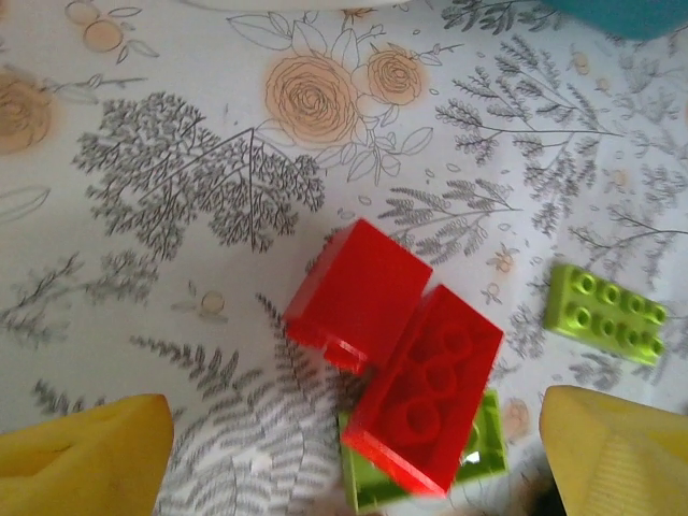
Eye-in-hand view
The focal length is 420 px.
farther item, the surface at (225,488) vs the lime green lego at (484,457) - the lime green lego at (484,457)
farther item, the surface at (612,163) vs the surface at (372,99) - the surface at (612,163)
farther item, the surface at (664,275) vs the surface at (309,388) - the surface at (664,275)
